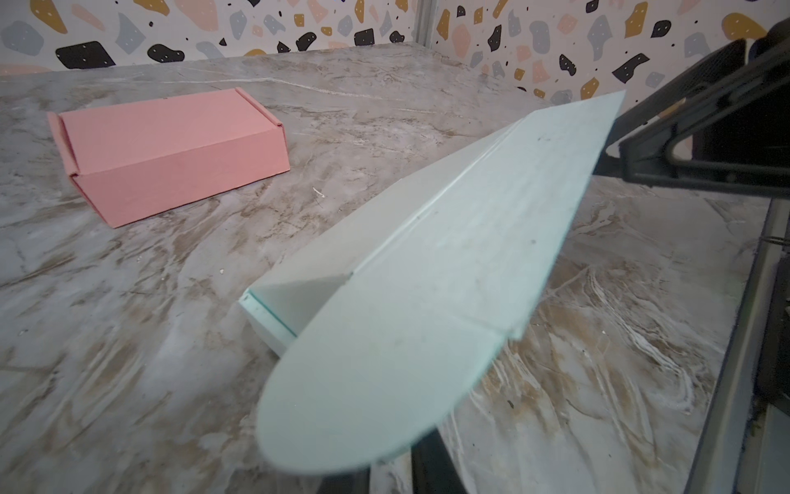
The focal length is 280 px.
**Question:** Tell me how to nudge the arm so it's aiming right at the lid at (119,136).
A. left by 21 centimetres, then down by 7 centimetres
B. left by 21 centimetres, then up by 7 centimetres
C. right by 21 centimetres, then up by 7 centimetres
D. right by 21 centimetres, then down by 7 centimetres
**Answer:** B

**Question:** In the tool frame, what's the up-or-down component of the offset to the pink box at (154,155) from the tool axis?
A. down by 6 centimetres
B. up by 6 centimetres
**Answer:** B

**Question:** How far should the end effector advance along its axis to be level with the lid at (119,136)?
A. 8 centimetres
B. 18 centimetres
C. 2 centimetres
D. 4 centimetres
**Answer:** B

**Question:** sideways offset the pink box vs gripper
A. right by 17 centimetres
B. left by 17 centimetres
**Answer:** B

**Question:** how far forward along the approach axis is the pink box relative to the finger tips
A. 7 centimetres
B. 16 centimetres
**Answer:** B

